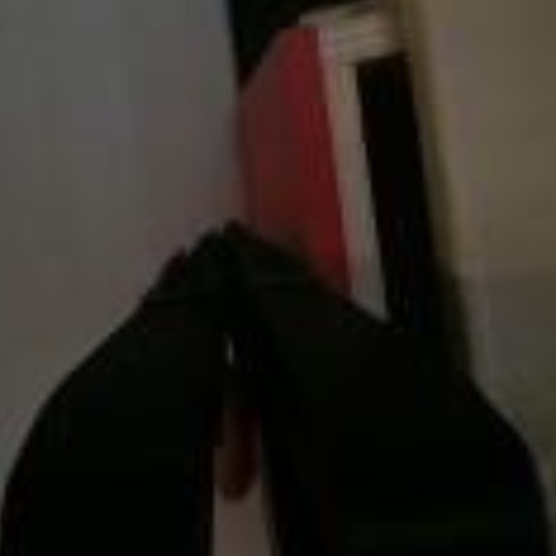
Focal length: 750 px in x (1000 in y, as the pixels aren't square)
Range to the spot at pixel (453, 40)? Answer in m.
Approximately 0.114 metres
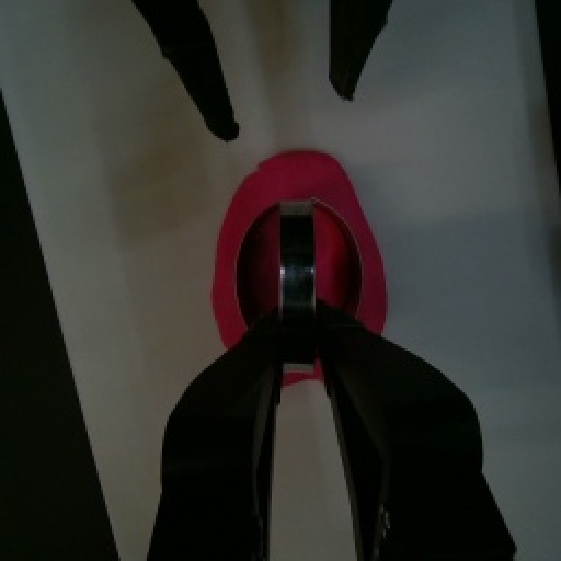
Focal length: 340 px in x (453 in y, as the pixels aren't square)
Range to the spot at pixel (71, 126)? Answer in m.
Approximately 0.176 metres
